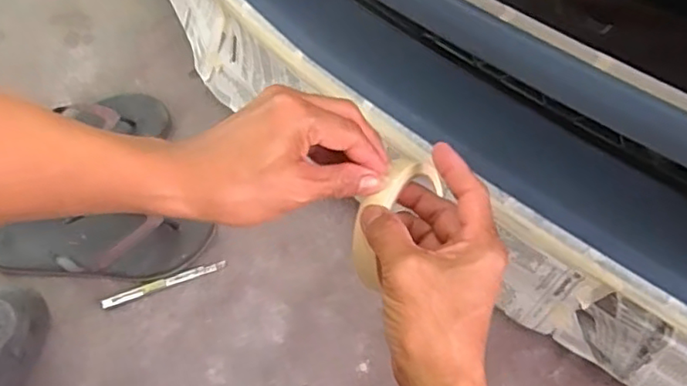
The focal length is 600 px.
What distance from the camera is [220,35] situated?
29.44 inches

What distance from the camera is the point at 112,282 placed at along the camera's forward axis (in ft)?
2.365

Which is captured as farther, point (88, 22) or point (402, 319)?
point (88, 22)

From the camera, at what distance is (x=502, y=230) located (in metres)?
0.556

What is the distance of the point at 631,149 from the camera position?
1.712ft

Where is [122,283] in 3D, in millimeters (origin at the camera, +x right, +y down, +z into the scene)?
(-265, 109, 719)

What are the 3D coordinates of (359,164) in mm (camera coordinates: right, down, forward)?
(10, -18, 385)

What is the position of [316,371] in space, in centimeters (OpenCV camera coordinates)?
(-3.1, 19.9, 66.9)

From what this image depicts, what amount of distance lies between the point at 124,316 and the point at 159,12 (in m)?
0.470

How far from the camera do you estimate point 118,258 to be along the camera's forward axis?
719 mm

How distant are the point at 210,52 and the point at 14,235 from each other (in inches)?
13.02

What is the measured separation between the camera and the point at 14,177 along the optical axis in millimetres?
317

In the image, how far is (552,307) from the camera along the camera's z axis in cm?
60.9

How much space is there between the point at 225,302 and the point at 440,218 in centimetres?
38.4

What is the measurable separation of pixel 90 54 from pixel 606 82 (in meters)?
0.761

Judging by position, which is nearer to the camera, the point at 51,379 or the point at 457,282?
the point at 457,282

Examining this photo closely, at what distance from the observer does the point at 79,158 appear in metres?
0.328

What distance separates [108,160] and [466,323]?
21.7 centimetres

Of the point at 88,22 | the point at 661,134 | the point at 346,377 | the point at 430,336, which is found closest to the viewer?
the point at 430,336

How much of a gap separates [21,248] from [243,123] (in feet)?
1.702

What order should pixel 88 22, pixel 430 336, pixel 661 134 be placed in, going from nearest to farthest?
pixel 430 336 → pixel 661 134 → pixel 88 22

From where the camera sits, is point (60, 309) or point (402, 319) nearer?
point (402, 319)

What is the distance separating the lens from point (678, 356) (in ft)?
1.714
